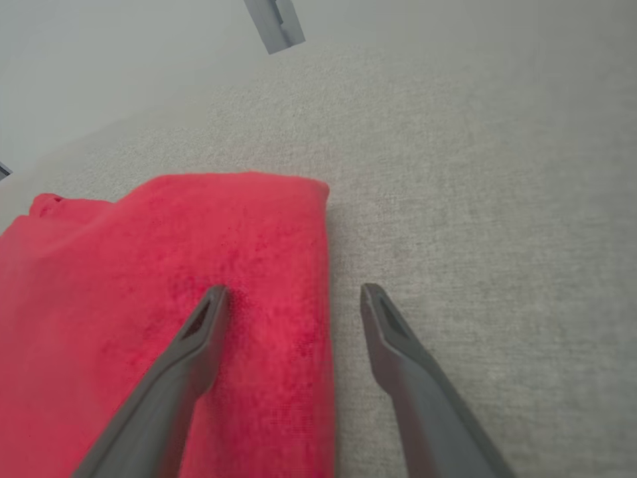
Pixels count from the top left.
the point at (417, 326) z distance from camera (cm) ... 9.8
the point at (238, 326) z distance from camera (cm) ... 9.8
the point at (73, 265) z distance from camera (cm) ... 11.8
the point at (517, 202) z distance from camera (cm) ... 11.2
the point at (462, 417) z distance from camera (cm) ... 6.1
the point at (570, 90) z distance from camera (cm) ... 13.7
